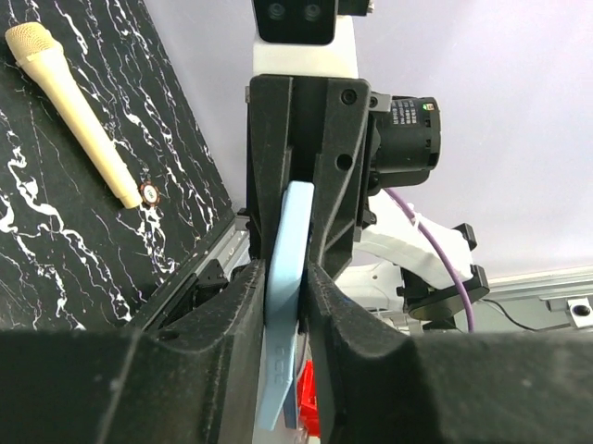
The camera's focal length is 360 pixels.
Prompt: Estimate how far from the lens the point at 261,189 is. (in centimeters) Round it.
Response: 17 centimeters

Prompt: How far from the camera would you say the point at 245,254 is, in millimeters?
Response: 808 millimeters

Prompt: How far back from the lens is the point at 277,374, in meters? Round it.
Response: 0.14 meters

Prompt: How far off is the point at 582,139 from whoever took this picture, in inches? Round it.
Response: 24 inches

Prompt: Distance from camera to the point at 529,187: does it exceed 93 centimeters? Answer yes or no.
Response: No

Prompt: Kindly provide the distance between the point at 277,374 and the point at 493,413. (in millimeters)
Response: 116 millimeters

